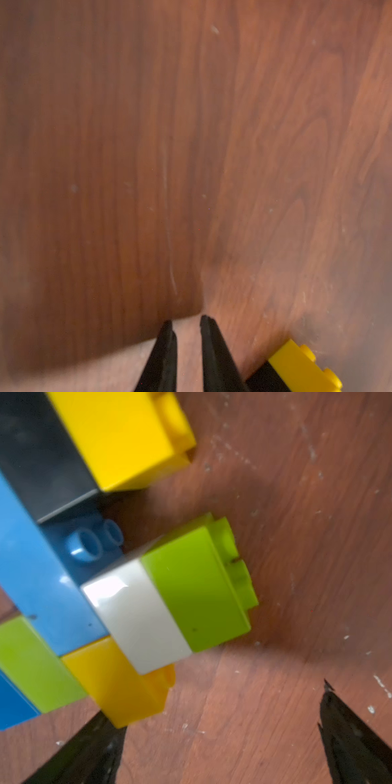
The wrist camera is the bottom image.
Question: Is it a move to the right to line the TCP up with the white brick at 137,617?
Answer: Nope.

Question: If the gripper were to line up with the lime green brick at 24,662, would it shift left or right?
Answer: left

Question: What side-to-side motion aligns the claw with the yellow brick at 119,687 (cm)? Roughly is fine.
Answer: left 4

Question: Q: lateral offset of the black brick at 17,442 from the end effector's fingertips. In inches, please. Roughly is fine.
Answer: left 2

